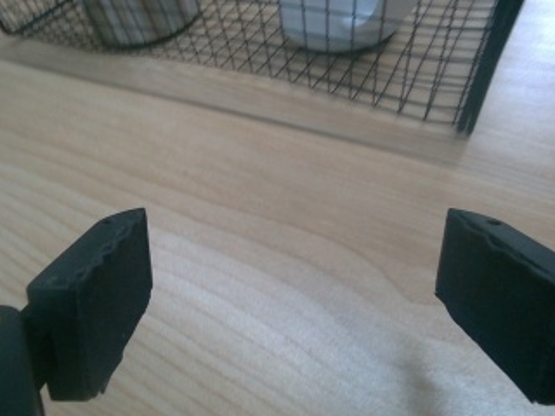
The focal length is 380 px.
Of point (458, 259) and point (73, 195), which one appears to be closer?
point (458, 259)

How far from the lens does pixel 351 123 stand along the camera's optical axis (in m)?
0.197

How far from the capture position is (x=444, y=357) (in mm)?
124

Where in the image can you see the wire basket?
(378, 78)

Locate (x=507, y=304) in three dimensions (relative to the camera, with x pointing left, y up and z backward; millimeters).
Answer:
(-46, -19, -77)

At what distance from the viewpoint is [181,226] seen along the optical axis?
169mm

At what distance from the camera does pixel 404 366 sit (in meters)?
0.123

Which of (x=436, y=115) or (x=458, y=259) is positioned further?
(x=436, y=115)

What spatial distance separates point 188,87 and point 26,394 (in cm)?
22.0

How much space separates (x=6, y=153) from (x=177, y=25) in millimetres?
150

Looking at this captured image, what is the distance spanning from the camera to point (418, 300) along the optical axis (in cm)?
13.6

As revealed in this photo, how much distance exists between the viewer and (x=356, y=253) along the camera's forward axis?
0.493 ft

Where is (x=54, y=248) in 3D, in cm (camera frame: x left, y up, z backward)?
(10.3, -1.9, -17.0)

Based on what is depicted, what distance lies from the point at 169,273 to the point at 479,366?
0.116m

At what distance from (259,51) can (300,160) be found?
109 mm

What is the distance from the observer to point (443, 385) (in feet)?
0.390

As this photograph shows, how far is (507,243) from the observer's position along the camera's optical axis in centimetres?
7.8
